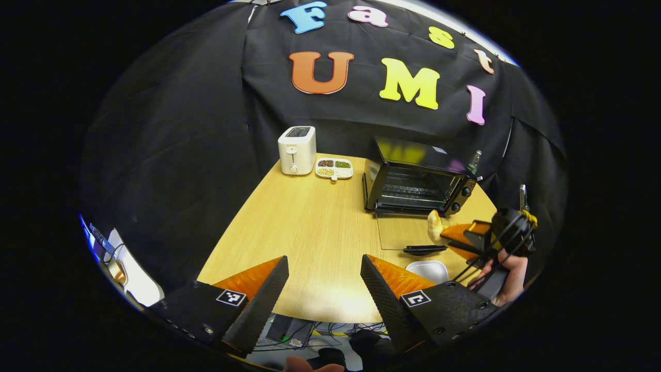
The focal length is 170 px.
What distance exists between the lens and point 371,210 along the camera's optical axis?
47.9 centimetres

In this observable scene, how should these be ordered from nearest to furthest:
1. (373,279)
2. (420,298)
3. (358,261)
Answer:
(420,298)
(373,279)
(358,261)

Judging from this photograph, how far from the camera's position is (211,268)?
0.868ft

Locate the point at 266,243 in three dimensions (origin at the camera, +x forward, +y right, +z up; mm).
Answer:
(356, -149, -145)

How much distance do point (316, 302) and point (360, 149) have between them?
0.793 metres

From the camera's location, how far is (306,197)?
51.0 cm

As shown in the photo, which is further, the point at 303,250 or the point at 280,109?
the point at 280,109

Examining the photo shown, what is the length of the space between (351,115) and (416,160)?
510 mm

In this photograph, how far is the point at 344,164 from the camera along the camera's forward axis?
0.681 metres

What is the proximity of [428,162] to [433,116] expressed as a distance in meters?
0.581

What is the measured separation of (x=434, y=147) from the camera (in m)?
0.490

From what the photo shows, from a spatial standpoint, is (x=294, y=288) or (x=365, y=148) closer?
(x=294, y=288)

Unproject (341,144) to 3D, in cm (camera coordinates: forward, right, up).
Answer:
(82.9, 6.3, 27.0)

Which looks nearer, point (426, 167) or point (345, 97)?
point (426, 167)

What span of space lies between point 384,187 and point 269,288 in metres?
0.441

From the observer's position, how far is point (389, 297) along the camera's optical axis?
0.250ft

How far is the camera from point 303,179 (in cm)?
58.7

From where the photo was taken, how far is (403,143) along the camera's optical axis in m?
0.475

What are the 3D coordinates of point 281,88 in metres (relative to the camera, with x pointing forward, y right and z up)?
(0.627, -0.226, 0.552)

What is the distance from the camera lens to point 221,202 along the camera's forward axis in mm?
689

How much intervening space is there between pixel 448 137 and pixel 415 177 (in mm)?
509

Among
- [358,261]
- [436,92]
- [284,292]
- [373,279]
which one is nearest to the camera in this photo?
[373,279]

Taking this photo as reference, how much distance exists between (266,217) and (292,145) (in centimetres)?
26.8
